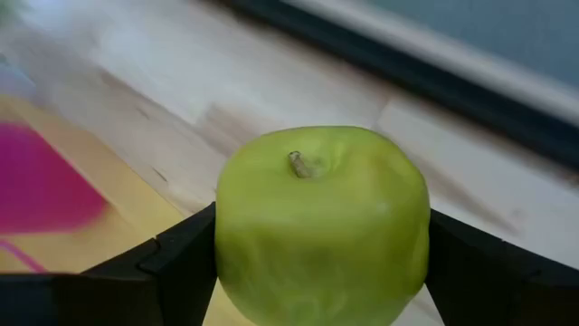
The straight-line distance between the gripper tips and the green apple near (x=321, y=227) is 1.5 in.
